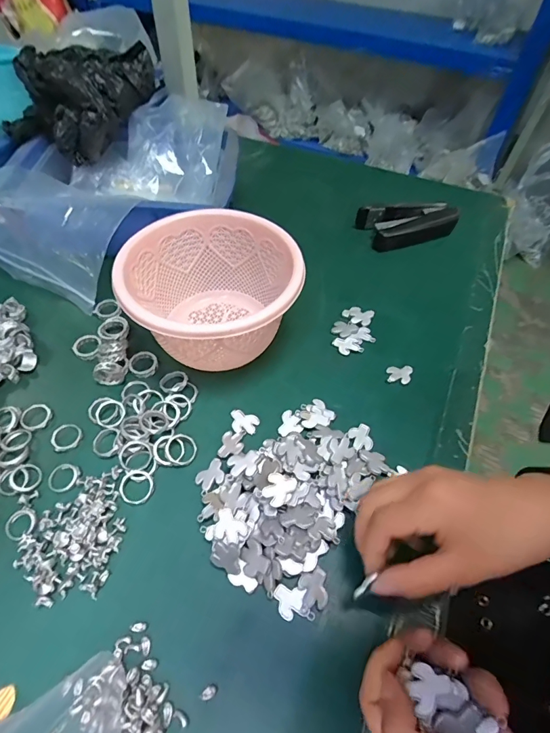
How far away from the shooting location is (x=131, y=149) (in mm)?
487

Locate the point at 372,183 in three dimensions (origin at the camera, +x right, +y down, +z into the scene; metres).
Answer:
(0.137, -0.256, 0.571)

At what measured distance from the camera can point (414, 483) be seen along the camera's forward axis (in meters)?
0.238

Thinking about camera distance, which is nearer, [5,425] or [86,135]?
[5,425]

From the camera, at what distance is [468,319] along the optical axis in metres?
0.424

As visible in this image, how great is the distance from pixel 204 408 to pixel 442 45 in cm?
236.8

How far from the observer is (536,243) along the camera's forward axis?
69.55 inches

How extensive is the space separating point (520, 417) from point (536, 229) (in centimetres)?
101.4

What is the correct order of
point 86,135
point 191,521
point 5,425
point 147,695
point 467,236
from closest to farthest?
point 147,695 < point 191,521 < point 5,425 < point 86,135 < point 467,236

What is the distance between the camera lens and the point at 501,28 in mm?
2017

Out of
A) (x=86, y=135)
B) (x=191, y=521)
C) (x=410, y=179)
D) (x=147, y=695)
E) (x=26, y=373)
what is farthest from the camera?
(x=410, y=179)

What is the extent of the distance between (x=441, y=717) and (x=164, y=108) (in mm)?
592

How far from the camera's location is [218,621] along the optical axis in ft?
0.845

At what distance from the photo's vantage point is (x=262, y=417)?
34.2 cm

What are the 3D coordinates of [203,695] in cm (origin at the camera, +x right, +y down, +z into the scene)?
(-4.1, 18.9, 23.4)

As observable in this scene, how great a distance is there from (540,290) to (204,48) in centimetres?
194.1

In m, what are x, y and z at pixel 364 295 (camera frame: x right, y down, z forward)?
(0.095, -0.076, 0.432)

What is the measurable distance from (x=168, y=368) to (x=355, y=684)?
0.882 ft

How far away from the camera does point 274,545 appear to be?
270 millimetres

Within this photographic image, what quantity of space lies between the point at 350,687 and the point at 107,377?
0.289m

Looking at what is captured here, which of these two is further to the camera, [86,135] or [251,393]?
[86,135]

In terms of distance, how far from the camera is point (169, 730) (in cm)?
22.5
